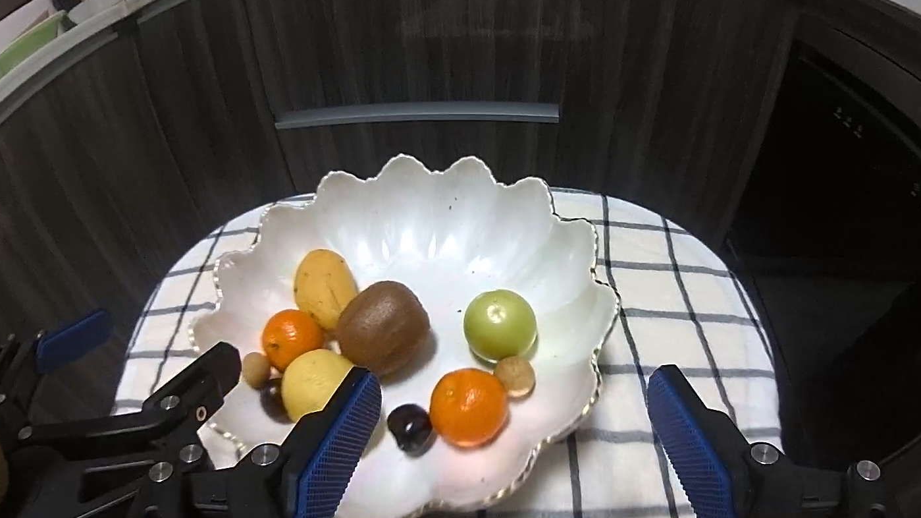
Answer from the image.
Seen from the camera, which is farther off, the white scalloped bowl seen at (453,232) or the green fruit seen at (498,322)?

the white scalloped bowl

Determine the physical width of the green fruit seen at (498,322). (in centimeters)

4.6 cm

